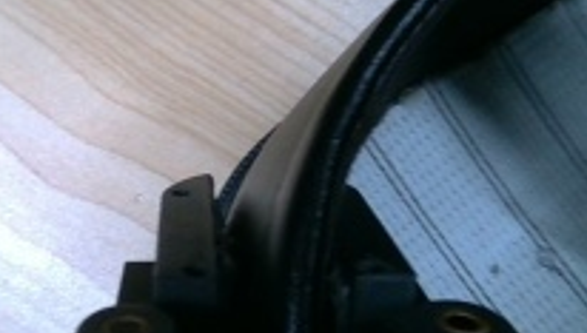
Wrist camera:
Prompt: Distance from camera to the surface at column 149, row 89: does it exceed 2.7 in? (yes/no)
Response: Yes.

Prompt: Estimate depth: the surface at column 505, row 257.
Response: 6.0 in.

Prompt: Estimate the distance that separates the surface at column 143, row 66 and the surface at column 525, row 303.
Response: 4.2 in.

Prompt: What's the distance from my viewpoint to the surface at column 29, row 169?
Response: 6.1 in.

